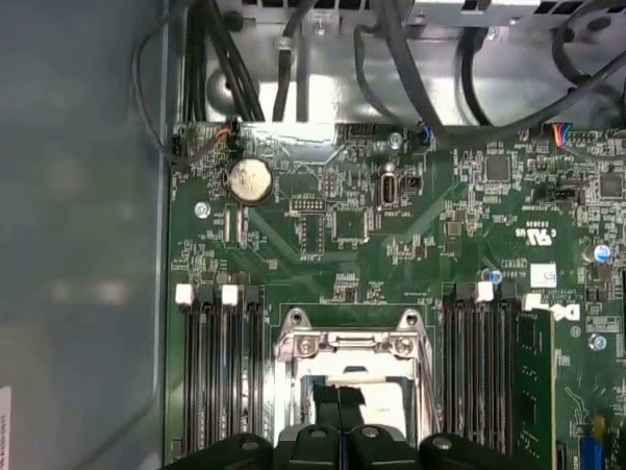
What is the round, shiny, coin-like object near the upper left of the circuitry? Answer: It is a coin cell battery.
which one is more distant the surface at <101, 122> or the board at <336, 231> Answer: the board at <336, 231>
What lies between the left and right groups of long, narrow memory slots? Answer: A processor socket with a metal frame lies between the two groups of memory slots.
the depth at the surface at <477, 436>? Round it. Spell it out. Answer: twenty centimetres
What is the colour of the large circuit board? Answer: Green.
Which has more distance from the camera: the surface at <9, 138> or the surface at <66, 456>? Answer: the surface at <66, 456>
